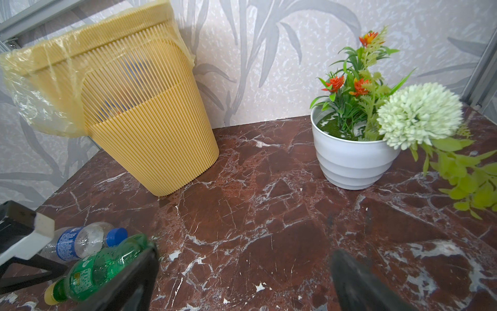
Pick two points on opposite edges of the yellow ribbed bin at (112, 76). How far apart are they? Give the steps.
Physical size ≈ 26.8 cm
Opposite edges: (84, 28), (140, 182)
Size in the image = √((140 − 84)² + (182 − 28)²) = 164 px
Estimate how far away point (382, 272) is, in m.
0.215
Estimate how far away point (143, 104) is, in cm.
29.9
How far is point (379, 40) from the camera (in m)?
0.184
